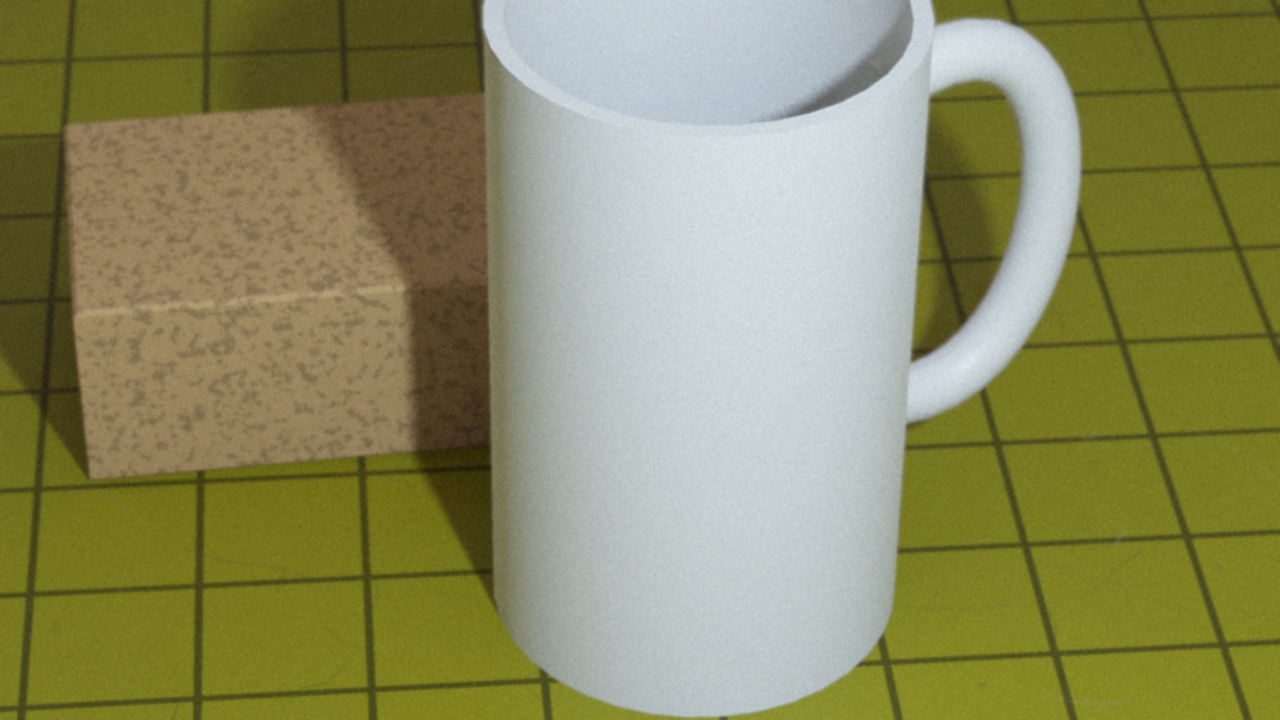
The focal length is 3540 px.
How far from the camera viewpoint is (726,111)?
57.9cm

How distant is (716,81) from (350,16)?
18.6 cm

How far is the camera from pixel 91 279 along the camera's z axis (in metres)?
0.605

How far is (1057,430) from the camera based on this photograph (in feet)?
2.079

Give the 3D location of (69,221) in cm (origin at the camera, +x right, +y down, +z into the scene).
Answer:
(-10.0, -2.4, 62.0)

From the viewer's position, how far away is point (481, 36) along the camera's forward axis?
739 millimetres

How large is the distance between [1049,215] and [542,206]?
0.102 m

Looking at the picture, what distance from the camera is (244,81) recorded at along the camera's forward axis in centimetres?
72.4

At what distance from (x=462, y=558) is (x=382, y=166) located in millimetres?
76

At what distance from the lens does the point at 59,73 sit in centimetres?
72.5

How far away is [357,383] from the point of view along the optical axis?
615 mm

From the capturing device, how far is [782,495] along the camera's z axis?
54.8 centimetres

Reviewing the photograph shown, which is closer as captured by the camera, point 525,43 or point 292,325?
point 525,43

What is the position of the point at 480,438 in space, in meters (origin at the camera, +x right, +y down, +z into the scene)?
(-0.028, 0.014, 0.626)

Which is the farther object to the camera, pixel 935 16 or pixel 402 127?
pixel 935 16

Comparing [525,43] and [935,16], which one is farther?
[935,16]

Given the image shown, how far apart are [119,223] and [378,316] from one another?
50mm
